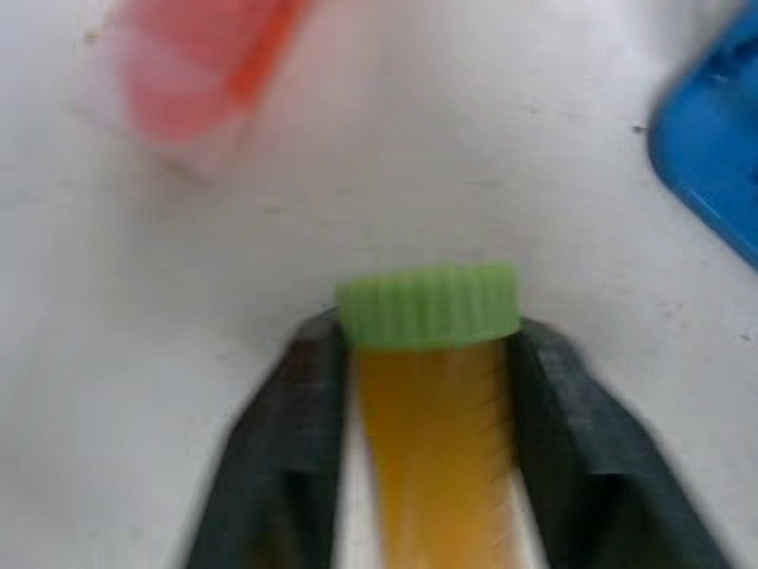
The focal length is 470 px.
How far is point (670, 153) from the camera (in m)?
0.107
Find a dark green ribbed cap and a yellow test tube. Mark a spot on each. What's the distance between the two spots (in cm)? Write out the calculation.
Dark green ribbed cap: pixel (438, 307), depth: about 8.2 cm
Yellow test tube: pixel (424, 328), depth: about 8.2 cm
Difference across the image: about 0.4 cm
Depth difference = 8.2 - 8.2 = 0.0 cm
Total distance = sqrt(difference across the image^2 + depth difference^2) = sqrt(0.4^2 + 0.0^2) = 0.4 cm
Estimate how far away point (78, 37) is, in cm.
10.1
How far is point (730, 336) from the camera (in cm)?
11.0
